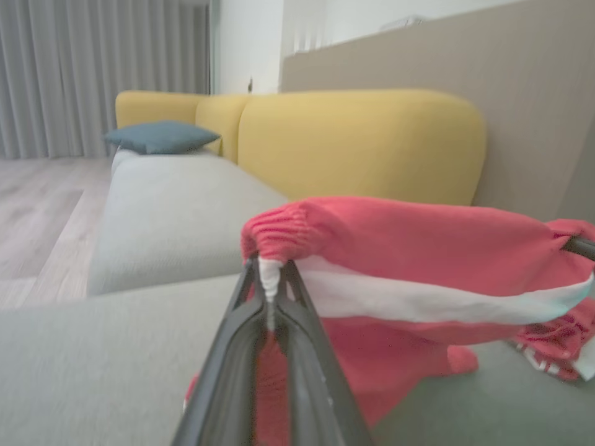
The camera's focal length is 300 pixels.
depth order the gathered waistband at (274, 235) vs the yellow backrest at (355, 142) - farther - the yellow backrest
range delta the spot at (583, 67) minus the spot at (145, 373) - 0.37m
the spot at (327, 154) distance from lens - 0.87m
the spot at (498, 72) z distance from camera - 0.77m
the gathered waistband at (274, 235) → the yellow backrest at (355, 142) length - 0.71m
